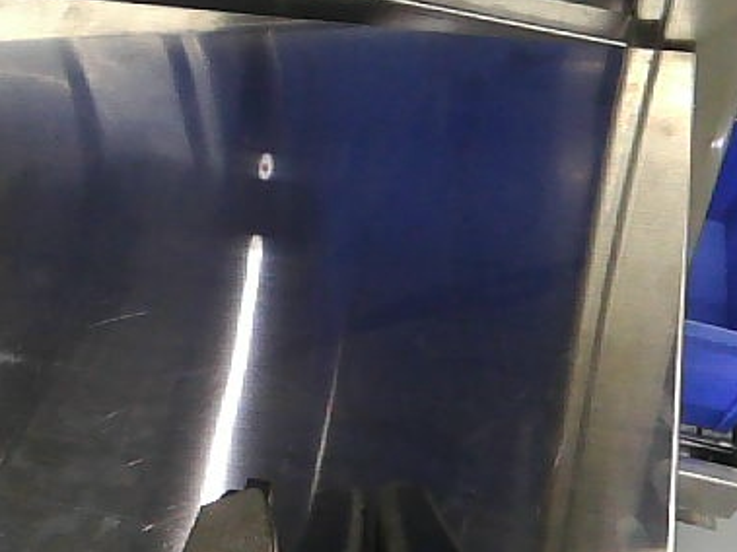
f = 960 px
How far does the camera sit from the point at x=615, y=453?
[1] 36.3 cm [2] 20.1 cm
[1]
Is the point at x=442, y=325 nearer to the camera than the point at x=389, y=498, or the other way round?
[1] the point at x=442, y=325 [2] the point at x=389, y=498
[2]
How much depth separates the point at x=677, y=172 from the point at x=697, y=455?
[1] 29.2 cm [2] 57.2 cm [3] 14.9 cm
[2]
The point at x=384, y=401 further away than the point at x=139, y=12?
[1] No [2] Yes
[1]
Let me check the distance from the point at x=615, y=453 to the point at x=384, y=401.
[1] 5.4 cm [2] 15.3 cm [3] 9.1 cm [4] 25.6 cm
[3]
